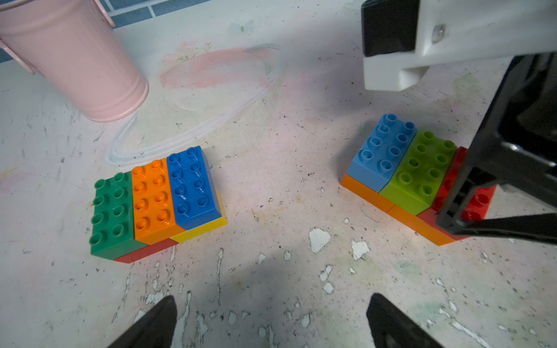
fingertip-to-orange brick near column 157, row 227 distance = 4.2 inches.
